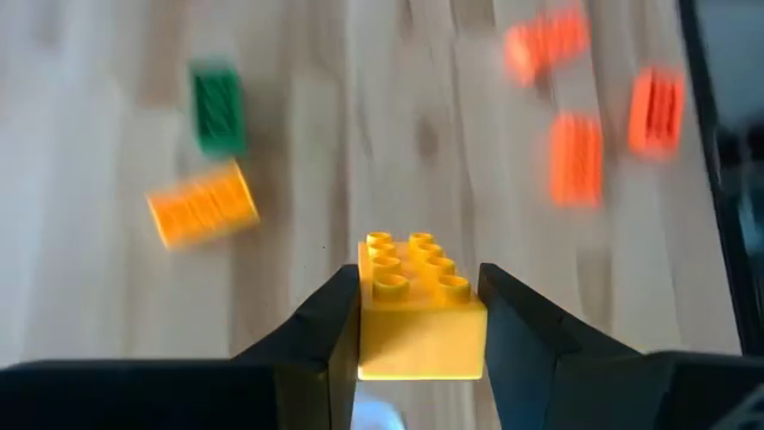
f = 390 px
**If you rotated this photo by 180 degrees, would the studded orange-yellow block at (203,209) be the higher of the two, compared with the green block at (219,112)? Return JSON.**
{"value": "yes"}

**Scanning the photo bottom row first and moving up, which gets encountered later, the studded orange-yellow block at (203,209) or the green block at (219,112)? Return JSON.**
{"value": "the green block"}

